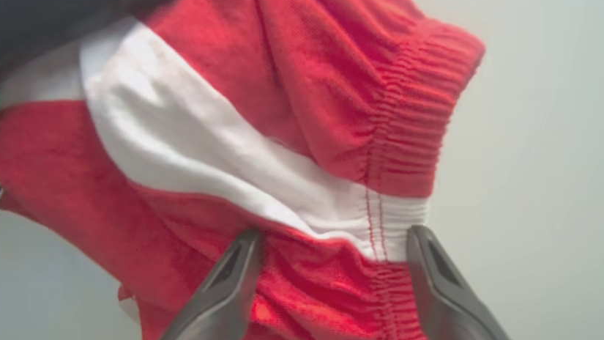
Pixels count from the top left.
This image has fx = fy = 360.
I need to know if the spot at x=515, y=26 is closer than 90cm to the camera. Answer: yep
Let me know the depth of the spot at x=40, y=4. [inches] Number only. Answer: 3.7
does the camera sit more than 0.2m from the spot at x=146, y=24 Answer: nope
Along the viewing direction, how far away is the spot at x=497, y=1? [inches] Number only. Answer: 22.8
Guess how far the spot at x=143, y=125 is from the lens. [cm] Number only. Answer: 10.1
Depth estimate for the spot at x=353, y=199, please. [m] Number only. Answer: 0.105
